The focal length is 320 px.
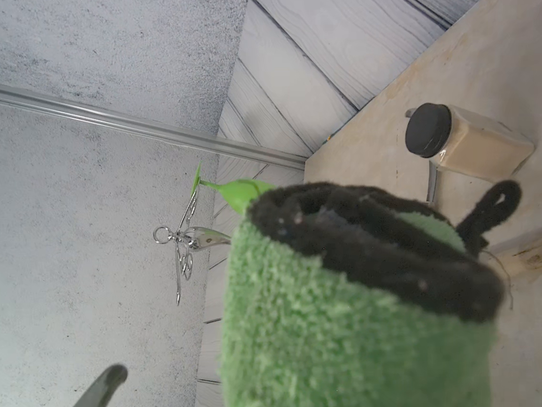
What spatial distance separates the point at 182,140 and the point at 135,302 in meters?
0.369

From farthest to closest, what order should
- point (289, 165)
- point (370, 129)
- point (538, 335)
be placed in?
point (289, 165)
point (370, 129)
point (538, 335)

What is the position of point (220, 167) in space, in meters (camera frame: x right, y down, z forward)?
(-0.126, -0.080, 0.838)

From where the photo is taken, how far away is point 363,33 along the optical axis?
47.0 cm

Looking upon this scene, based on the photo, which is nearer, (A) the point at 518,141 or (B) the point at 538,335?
(B) the point at 538,335

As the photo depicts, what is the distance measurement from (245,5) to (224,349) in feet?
1.618

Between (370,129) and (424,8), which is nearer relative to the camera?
(424,8)

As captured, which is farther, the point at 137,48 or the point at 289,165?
the point at 289,165

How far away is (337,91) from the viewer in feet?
1.960

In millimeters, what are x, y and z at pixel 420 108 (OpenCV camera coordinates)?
(130, -75, 282)

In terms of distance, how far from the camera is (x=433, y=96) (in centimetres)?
42.1

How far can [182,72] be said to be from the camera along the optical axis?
0.621 m

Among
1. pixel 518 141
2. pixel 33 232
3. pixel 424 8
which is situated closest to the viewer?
pixel 518 141

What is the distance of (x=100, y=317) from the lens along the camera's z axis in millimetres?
702

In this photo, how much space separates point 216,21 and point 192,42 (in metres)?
0.067

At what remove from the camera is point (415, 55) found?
487 mm

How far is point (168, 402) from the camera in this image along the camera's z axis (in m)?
0.710

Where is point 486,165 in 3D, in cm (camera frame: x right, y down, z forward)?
(19.2, -3.1, 28.1)

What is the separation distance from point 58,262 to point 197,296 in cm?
30.1

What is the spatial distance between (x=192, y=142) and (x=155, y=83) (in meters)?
0.169

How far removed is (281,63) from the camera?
1.826 ft

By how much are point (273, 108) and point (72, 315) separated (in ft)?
1.931

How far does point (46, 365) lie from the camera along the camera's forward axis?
2.138ft
